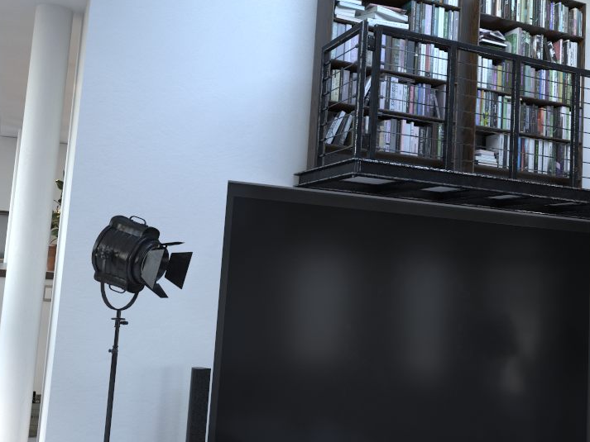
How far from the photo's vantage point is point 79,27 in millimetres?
5416

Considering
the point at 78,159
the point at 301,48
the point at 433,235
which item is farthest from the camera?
the point at 433,235

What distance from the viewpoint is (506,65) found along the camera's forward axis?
544 centimetres

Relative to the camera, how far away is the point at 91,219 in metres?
4.59

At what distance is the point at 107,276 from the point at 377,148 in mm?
1682

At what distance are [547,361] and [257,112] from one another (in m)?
3.14

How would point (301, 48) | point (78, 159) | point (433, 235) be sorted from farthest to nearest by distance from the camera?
1. point (433, 235)
2. point (301, 48)
3. point (78, 159)

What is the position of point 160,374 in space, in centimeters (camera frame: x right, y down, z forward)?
(-84, 96, 471)

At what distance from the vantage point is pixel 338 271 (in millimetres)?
5306

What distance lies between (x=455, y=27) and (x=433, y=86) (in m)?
0.46

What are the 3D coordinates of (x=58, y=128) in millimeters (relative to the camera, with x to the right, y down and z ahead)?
(-1579, -622, 4981)

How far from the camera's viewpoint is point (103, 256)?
3863 millimetres

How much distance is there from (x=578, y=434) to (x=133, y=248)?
4.18 meters

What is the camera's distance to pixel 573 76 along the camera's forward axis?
4880mm

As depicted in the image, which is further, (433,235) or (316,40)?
(433,235)

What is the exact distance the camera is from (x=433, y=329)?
5572 millimetres

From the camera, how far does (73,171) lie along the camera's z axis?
180 inches

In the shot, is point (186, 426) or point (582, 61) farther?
point (582, 61)

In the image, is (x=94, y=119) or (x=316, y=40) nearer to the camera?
(x=94, y=119)

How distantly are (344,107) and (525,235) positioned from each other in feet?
6.58

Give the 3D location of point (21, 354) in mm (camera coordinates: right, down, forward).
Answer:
(-1734, 842, 4808)

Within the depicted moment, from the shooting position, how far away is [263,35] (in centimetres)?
504

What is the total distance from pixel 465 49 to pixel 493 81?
0.96 meters
